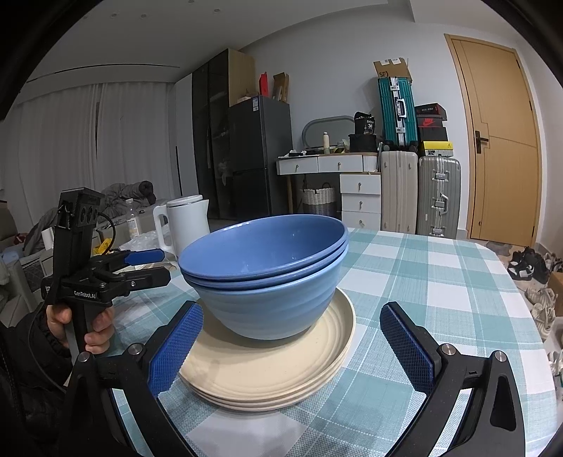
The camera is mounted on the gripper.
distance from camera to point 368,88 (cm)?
About 200.7 cm.

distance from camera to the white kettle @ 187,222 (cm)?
About 67.0 cm.

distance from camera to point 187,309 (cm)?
About 9.5 cm.

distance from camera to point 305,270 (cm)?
About 15.7 cm.

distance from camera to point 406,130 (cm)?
About 151.6 cm.

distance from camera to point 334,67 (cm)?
About 208.9 cm.

